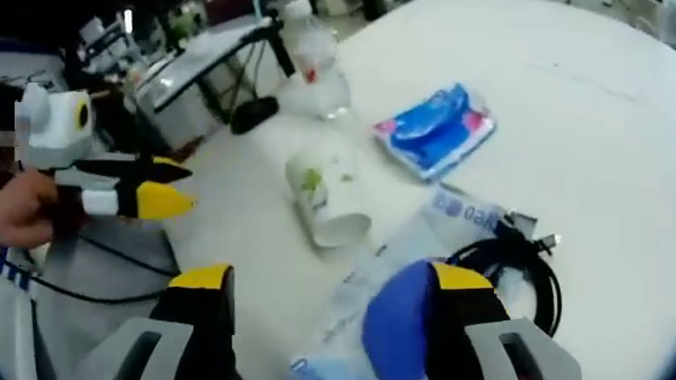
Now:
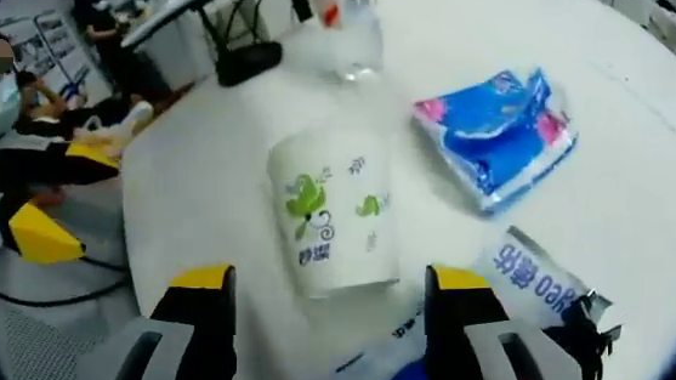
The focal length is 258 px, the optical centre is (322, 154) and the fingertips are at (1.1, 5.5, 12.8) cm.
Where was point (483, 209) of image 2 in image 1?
[423, 179]
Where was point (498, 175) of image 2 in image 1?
[432, 158]
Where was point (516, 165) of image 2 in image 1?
[446, 150]
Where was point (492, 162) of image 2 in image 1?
[427, 150]
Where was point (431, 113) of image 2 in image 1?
[386, 129]
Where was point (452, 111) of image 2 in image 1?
[401, 125]
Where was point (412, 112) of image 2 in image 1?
[372, 131]
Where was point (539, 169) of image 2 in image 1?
[465, 149]
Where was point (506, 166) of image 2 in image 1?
[438, 152]
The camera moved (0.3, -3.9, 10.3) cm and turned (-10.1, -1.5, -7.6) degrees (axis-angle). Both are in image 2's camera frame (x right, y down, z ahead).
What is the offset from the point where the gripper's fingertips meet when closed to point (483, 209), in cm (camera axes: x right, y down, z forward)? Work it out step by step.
Match in image 1: (423, 179)
Lens distortion: too large to triangulate
Estimated depth ≈ 13.5 cm
Right of the camera ≈ 10.0 cm
Down from the camera ≈ 3.4 cm
Offset = (right, down, depth) − fingertips = (10.0, 3.4, 13.5) − (1.1, 5.5, 12.8) = (8.9, -2.1, 0.7) cm
Is that point where the fingertips would close? no
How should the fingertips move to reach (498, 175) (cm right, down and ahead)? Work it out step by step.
Match in image 1: (432, 158)
Lens distortion: too large to triangulate
Estimated depth ≈ 14.4 cm
Right of the camera ≈ 11.8 cm
Down from the camera ≈ 1.4 cm
Offset = (right, down, depth) − fingertips = (11.8, 1.4, 14.4) − (1.1, 5.5, 12.8) = (10.7, -4.1, 1.6) cm
Is that point where the fingertips would close? no
